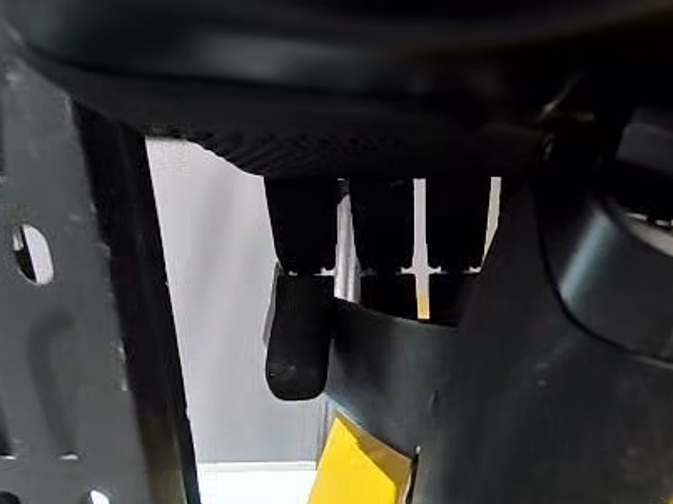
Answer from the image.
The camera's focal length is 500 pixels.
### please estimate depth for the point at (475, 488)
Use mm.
66

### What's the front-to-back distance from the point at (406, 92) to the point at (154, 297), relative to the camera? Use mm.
75

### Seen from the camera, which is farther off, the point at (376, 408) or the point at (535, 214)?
point at (376, 408)

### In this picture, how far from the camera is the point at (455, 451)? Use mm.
69

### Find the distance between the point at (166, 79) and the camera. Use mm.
61

